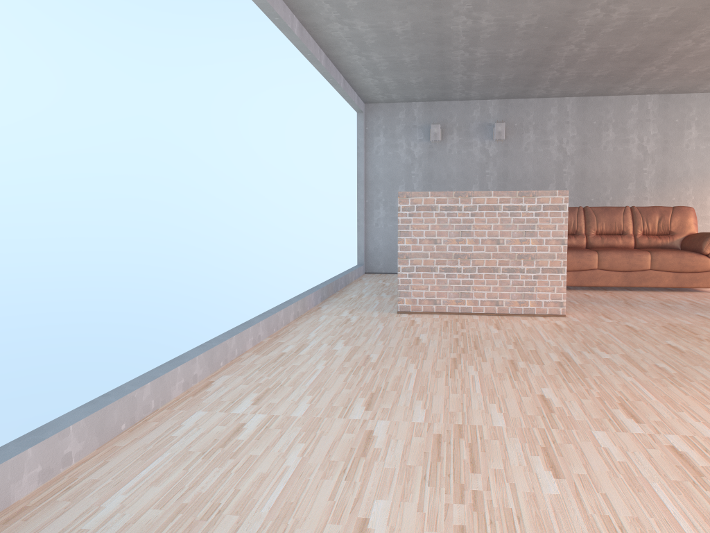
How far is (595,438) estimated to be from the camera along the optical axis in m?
2.35

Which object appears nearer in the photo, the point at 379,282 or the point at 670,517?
the point at 670,517

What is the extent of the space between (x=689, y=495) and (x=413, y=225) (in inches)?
142

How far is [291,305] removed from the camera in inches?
196

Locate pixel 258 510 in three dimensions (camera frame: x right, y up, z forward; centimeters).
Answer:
(-28, -71, 178)

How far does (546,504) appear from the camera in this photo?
1.81m

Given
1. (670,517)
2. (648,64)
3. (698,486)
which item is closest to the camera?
(670,517)

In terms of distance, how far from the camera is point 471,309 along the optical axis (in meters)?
5.28

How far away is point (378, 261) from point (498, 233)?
397cm

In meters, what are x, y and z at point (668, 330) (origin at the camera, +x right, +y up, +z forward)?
(2.33, -0.47, 4.57)

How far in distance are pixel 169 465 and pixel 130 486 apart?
18 cm

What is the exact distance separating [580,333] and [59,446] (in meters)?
3.55

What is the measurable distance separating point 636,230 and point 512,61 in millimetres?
2653

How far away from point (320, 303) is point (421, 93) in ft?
11.9

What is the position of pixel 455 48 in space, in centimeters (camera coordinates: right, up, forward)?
(98, 212, 597)

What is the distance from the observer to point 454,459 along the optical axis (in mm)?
2151

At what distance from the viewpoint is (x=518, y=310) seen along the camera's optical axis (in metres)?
5.22

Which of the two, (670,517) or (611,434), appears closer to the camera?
(670,517)

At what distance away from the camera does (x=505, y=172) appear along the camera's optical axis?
28.4ft

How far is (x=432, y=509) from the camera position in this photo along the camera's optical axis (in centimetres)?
179

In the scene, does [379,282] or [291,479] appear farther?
[379,282]

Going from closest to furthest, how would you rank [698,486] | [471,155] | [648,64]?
1. [698,486]
2. [648,64]
3. [471,155]

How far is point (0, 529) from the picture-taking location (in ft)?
5.52
